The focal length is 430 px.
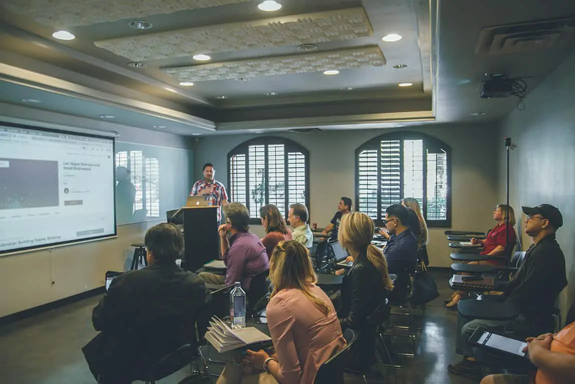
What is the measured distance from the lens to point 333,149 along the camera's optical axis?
27.3ft

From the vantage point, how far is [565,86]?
133 inches

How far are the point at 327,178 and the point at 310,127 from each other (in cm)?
121

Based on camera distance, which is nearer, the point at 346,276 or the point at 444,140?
the point at 346,276

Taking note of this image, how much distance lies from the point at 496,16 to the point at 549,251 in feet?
5.51

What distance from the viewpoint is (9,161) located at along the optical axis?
507 cm

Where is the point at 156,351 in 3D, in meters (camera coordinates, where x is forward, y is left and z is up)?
(2.40, 0.73, -0.88)

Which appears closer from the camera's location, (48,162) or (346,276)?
(346,276)

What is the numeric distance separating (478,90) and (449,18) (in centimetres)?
234

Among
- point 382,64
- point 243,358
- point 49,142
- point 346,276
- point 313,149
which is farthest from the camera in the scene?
point 313,149

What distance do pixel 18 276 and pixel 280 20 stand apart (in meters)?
4.32

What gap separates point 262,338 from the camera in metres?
2.20

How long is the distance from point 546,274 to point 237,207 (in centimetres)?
245

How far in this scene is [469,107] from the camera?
5582 millimetres

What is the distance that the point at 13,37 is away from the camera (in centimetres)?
388

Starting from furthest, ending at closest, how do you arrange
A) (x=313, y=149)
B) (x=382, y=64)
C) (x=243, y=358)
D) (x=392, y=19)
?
(x=313, y=149)
(x=382, y=64)
(x=392, y=19)
(x=243, y=358)

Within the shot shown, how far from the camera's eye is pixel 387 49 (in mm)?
4484

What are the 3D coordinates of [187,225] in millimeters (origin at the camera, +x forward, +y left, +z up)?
(5246, 1210, -404)

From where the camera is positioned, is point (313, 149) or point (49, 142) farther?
point (313, 149)

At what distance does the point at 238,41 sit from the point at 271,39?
0.30 metres

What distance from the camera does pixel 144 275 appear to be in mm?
2342

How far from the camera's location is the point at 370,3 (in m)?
3.33

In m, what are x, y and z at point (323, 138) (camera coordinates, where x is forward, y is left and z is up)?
(8.37, -0.70, 1.02)
